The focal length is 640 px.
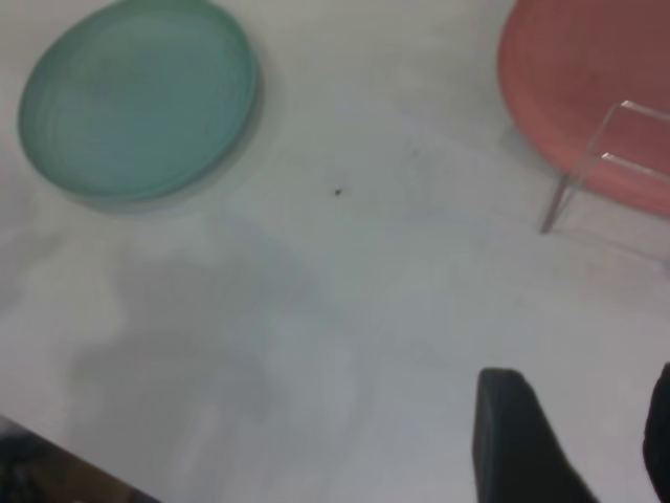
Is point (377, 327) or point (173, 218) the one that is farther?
point (173, 218)

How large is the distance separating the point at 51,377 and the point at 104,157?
0.576 feet

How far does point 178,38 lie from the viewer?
54.9 centimetres

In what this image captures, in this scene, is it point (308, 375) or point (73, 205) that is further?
point (73, 205)

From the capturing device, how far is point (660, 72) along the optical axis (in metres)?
0.442

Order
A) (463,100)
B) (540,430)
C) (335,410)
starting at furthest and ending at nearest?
1. (463,100)
2. (335,410)
3. (540,430)

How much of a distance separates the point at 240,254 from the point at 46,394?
16.5 centimetres

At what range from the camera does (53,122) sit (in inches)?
20.87

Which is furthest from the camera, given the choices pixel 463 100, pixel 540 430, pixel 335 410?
pixel 463 100

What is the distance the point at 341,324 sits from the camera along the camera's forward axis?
42.9cm

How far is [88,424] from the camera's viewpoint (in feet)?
1.422

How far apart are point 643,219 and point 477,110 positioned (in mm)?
139

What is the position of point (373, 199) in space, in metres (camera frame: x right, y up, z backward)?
(0.032, 0.042, -0.462)

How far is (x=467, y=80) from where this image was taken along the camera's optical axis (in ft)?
1.606

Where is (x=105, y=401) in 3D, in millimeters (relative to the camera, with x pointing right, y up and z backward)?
(-153, -99, -438)

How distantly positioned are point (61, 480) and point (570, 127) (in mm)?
410

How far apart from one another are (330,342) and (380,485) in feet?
0.312

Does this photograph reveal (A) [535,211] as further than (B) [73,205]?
No

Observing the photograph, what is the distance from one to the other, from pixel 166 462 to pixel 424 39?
1.213 feet

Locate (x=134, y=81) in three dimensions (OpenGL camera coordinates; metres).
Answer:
(-0.164, 0.148, -0.539)

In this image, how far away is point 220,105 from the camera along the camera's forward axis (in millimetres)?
516

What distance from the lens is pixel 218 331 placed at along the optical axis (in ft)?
1.453

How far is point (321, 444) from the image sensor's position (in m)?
0.400
